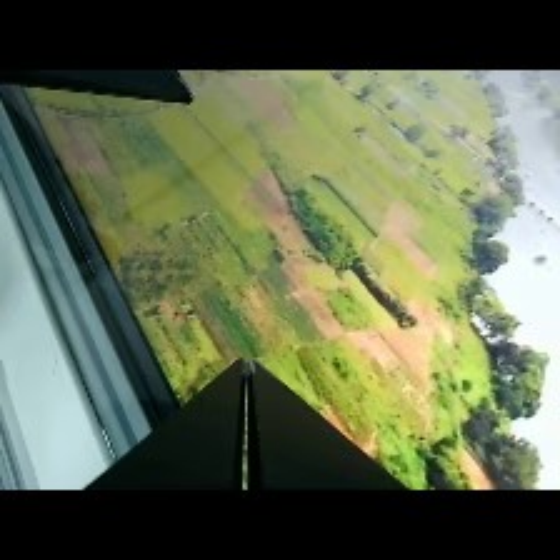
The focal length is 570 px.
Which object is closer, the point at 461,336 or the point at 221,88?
the point at 461,336

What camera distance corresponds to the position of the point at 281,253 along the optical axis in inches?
19.84

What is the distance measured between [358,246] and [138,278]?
0.213 meters

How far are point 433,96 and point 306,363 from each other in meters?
0.270

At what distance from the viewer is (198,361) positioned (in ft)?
1.614

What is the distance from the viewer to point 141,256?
563 millimetres

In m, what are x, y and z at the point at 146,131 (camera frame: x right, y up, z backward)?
(-0.108, 0.199, -0.635)

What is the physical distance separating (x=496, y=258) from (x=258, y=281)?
19.0 centimetres

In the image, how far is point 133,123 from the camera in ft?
2.124

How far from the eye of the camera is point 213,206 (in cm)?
55.6

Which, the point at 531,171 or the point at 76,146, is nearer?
the point at 531,171

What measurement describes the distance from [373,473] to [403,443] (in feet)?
0.908

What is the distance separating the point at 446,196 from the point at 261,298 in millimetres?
174

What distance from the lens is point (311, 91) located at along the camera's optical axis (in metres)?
0.570

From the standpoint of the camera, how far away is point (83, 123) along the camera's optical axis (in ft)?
2.234

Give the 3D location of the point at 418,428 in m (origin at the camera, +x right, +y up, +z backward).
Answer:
(0.123, -0.083, -0.402)

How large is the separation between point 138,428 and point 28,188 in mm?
341

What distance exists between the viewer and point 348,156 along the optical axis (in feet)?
1.710

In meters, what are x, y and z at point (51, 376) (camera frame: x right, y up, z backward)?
(-0.182, -0.062, -0.544)

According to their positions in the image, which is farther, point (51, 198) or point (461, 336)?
point (51, 198)

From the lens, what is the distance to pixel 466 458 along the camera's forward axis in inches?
15.10
